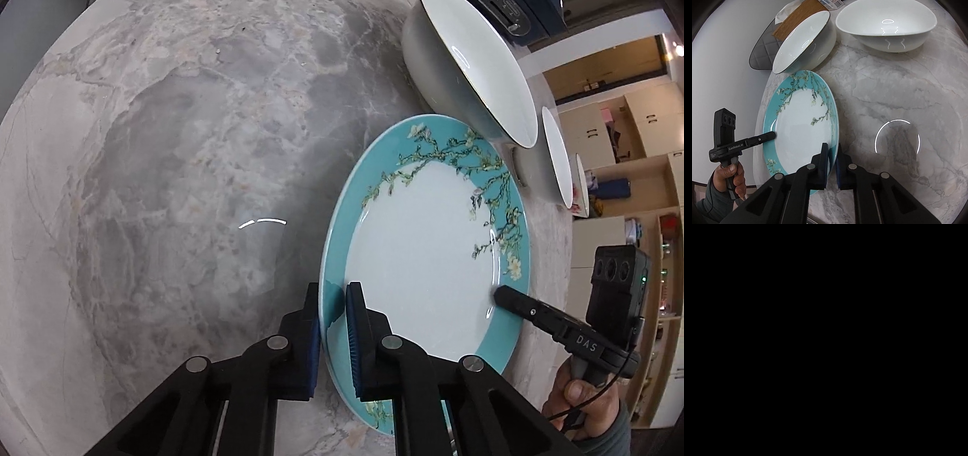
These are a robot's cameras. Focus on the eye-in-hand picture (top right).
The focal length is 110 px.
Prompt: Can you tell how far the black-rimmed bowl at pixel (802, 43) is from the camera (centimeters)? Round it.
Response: The black-rimmed bowl at pixel (802, 43) appears at a camera distance of 20 centimeters.

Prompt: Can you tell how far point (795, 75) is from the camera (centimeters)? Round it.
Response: Point (795, 75) appears at a camera distance of 17 centimeters.

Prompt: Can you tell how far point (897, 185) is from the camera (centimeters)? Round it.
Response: Point (897, 185) appears at a camera distance of 5 centimeters.

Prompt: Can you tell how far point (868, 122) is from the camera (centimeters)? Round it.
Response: Point (868, 122) appears at a camera distance of 11 centimeters.

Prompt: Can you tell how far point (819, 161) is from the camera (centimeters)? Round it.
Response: Point (819, 161) appears at a camera distance of 9 centimeters.

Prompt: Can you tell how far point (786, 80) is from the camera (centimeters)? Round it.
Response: Point (786, 80) appears at a camera distance of 19 centimeters.

